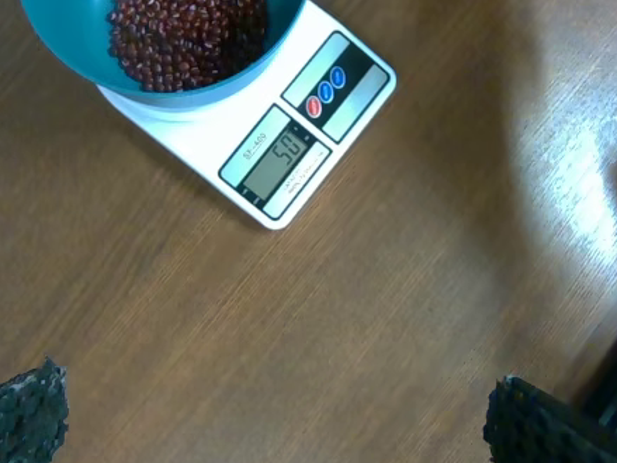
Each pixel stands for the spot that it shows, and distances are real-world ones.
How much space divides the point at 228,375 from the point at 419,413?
0.471 feet

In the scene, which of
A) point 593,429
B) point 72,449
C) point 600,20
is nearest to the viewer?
point 593,429

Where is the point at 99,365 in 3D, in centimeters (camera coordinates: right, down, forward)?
(-15.3, 9.8, 32.4)

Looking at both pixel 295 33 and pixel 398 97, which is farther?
pixel 398 97

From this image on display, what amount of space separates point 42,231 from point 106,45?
14.3 centimetres

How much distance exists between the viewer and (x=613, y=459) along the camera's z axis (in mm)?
66

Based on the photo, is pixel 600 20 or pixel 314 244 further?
pixel 600 20

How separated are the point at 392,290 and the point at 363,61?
173 millimetres

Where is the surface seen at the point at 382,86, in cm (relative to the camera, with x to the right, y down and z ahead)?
(5.5, -10.8, 34.6)

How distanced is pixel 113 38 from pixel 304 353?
0.852ft

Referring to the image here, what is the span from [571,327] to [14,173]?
43.9cm

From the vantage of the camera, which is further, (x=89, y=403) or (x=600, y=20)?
(x=600, y=20)

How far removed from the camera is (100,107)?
0.344 meters

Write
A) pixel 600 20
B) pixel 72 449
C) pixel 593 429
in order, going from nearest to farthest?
pixel 593 429, pixel 72 449, pixel 600 20

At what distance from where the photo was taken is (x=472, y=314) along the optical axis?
1.145 ft

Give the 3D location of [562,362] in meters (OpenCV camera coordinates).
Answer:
(0.191, 0.099, 0.351)

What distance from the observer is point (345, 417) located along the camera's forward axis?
0.334 metres

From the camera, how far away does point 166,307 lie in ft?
1.089

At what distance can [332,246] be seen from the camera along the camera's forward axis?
1.135ft

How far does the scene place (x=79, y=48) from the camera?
277mm

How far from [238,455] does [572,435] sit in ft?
0.972

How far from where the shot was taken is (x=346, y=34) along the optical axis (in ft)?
1.124

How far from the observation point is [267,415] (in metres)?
0.329
